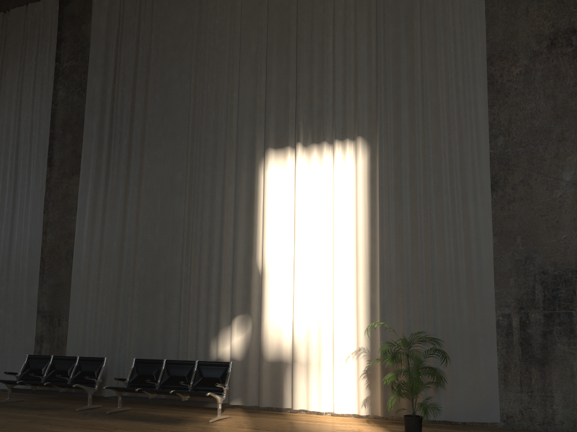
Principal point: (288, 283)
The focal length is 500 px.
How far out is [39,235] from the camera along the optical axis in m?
10.3

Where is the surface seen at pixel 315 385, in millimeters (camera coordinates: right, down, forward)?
(429, 1605, 7765)

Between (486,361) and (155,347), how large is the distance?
5538 mm

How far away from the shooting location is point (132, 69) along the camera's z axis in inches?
387

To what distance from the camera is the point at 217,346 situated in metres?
8.45

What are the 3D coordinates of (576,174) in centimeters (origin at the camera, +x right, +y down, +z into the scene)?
(402, -151, 691)

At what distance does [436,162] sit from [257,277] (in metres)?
3.39

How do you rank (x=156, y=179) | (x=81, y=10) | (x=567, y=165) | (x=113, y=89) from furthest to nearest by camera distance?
1. (x=81, y=10)
2. (x=113, y=89)
3. (x=156, y=179)
4. (x=567, y=165)

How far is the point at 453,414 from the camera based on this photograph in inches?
275

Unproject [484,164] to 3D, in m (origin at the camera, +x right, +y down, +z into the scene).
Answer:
(2.87, -1.73, 7.23)

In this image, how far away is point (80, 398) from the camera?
942cm

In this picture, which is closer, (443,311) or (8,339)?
(443,311)

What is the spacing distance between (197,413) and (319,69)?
6.03 meters

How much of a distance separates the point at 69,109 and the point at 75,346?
510 cm

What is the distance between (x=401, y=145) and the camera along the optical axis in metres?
7.69

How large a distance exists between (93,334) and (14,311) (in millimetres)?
2217

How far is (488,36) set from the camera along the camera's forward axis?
24.8 feet

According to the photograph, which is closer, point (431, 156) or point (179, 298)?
point (431, 156)

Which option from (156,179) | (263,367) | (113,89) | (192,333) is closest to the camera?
(263,367)

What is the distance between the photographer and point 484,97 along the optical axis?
24.1 ft

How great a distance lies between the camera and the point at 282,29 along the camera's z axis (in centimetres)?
873

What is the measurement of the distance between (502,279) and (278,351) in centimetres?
356

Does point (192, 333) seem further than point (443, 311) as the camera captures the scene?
Yes
